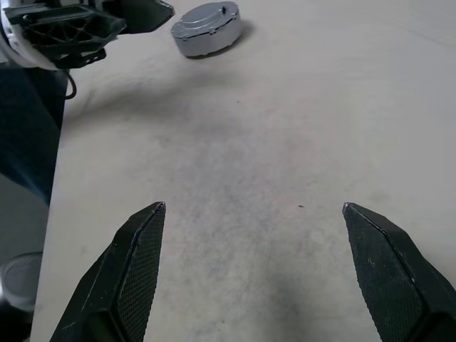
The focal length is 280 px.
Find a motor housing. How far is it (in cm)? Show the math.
Location: (206, 30)
Edges: (174, 40), (240, 18)
Apparent size = sqrt((240 - 174)**2 + (40 - 18)**2) = 70 px
True size ~ 7.8 cm
Distance from the camera = focal length * true size / apparent size = 280 * 7.8 / 70 = 31.2 cm
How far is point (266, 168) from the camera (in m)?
0.18
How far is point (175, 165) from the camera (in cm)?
21.2
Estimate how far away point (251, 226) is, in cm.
16.1
